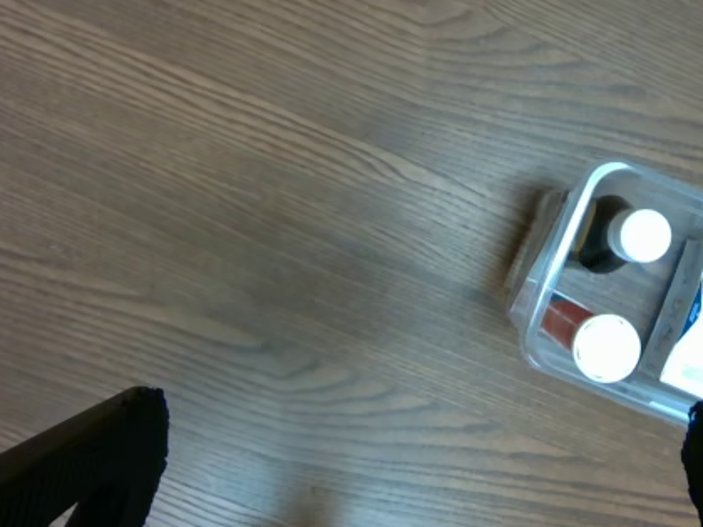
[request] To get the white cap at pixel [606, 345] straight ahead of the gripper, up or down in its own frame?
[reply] down
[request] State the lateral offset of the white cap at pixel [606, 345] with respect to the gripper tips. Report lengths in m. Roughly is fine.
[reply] 0.09 metres to the right
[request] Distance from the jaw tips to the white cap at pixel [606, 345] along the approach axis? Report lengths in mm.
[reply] ~147 millimetres
